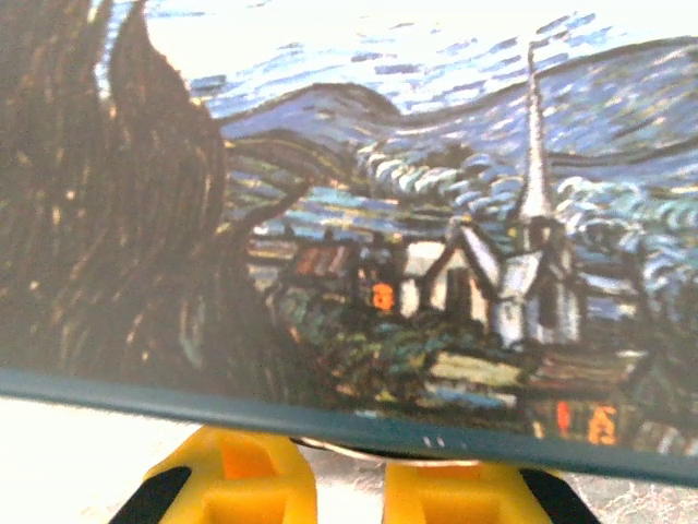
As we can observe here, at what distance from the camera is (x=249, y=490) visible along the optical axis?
6.3 cm

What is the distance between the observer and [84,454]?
12.6cm

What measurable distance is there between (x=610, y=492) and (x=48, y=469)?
0.528ft

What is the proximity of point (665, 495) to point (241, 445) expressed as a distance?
0.114m

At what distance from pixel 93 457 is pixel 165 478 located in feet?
0.273

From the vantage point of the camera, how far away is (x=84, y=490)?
0.409 ft

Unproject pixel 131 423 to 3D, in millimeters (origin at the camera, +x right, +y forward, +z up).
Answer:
(-66, 126, -49)

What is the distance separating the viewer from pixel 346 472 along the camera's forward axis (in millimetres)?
120

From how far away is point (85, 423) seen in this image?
12.8 centimetres

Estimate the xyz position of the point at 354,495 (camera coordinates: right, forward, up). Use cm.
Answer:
(0.0, 11.9, -6.6)

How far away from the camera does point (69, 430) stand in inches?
5.03

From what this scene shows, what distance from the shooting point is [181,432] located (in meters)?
0.124

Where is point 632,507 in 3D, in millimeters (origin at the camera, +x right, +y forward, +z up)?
(74, 113, -66)

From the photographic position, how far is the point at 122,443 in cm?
12.6

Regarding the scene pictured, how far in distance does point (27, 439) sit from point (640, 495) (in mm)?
177

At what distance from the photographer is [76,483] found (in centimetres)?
12.5
